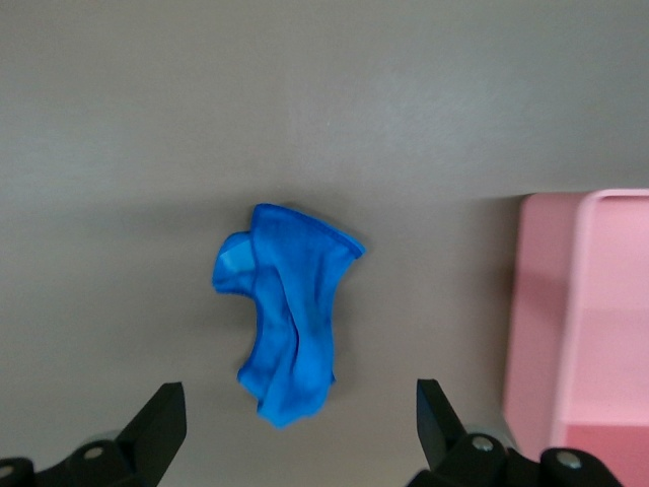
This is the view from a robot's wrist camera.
The pink opaque bin at x=547, y=304 — how far ahead of the fingertips along the approach axis? Round it. Tell me briefly.
=> It's 0.11 metres.
What's the sideways correction so the jaws line up with the pink opaque bin at x=547, y=304? Round it. Tell me briefly.
=> From here, 0.17 metres to the right.
